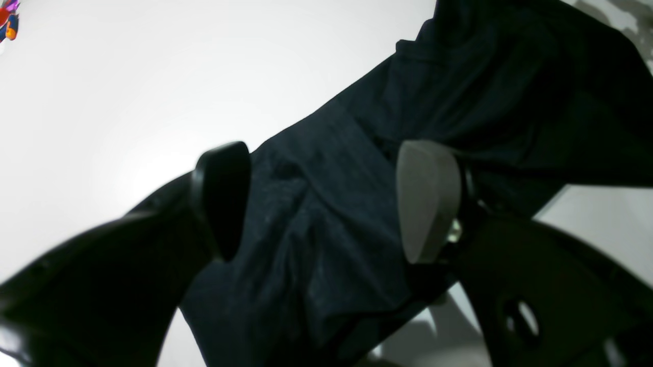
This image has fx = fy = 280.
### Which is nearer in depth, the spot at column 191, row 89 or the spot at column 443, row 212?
The spot at column 443, row 212

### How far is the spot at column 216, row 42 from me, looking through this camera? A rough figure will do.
33 cm

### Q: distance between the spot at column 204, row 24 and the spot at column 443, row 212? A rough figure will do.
39 cm

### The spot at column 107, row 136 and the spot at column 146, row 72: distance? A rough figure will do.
9 cm

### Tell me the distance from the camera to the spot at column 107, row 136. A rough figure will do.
32 cm

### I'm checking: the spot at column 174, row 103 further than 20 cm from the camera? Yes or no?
Yes

